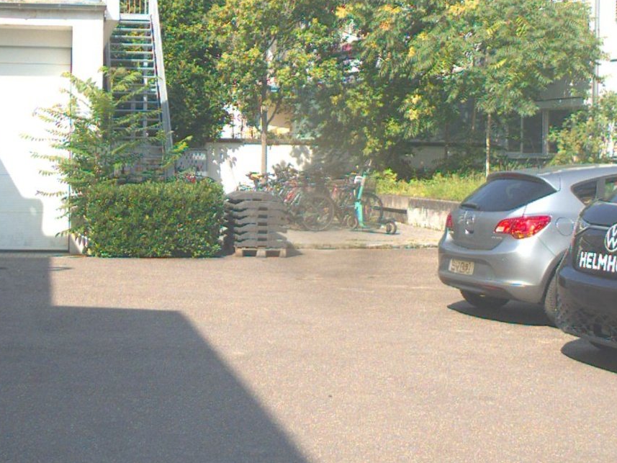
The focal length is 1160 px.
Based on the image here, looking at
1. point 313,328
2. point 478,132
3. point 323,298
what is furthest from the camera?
point 478,132

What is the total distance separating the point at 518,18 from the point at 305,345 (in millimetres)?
16565

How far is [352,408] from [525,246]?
413 cm

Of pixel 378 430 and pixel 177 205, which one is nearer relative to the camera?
pixel 378 430

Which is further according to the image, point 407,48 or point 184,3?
point 184,3

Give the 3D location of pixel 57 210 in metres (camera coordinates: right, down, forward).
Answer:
(-4.32, -0.33, 19.80)

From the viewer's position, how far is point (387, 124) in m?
27.5

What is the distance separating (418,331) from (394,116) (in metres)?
17.4

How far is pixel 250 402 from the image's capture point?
287 inches

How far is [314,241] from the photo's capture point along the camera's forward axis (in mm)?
20095

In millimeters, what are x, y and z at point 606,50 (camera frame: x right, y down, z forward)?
(6934, -4041, 27775)

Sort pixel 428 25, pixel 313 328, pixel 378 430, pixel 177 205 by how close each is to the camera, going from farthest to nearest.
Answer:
pixel 428 25 > pixel 177 205 > pixel 313 328 > pixel 378 430

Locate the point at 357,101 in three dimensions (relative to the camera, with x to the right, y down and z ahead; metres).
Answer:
(1.13, -2.91, 27.37)

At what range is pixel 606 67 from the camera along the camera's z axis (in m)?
27.8

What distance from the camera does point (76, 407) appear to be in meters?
6.94

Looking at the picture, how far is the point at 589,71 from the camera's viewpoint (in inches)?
1119

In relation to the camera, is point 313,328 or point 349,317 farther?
point 349,317

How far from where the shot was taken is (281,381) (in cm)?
805

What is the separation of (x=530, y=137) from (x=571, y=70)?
8.60 meters

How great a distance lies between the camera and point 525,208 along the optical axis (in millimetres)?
11208

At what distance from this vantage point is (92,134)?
1785 cm

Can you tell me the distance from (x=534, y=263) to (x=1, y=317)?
4907mm

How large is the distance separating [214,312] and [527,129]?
23288 mm
